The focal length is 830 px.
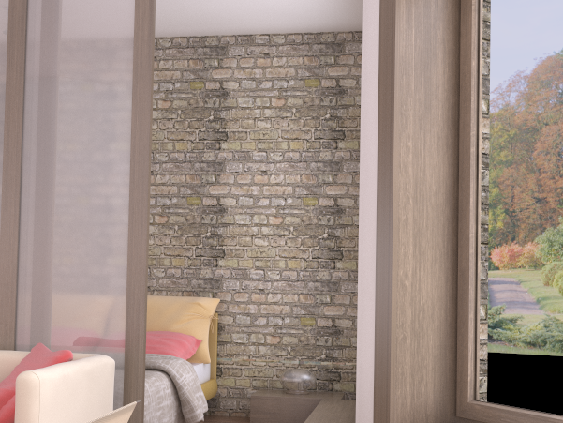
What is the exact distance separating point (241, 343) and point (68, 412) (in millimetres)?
3566

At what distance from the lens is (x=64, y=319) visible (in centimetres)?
424

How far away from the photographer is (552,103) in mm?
3542

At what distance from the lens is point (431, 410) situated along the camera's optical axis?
3.81 metres

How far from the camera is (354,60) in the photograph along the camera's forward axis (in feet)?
23.0

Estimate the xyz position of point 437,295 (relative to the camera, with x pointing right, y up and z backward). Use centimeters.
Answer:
(72, -39, -387)

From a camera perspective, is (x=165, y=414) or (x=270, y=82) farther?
(x=270, y=82)

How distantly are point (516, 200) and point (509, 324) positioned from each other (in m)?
0.55

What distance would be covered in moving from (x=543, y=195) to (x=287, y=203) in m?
3.60

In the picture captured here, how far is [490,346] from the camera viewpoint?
3.74m

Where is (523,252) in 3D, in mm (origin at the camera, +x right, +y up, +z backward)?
(1046, -180, -3617)

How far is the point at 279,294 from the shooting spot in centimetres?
693

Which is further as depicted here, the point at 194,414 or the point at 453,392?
the point at 194,414

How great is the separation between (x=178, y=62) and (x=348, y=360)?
2.93 m

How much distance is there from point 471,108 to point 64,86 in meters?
2.08

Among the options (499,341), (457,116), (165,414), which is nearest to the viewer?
(499,341)

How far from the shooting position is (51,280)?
4.26 meters

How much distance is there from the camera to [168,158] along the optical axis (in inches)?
283

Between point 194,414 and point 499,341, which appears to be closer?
point 499,341

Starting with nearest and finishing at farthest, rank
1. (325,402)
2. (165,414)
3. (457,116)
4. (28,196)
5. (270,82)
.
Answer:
(457,116), (28,196), (165,414), (325,402), (270,82)

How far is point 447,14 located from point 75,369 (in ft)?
7.78

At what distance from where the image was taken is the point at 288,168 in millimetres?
7014

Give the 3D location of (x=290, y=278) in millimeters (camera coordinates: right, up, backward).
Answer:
(78, -557, -6926)
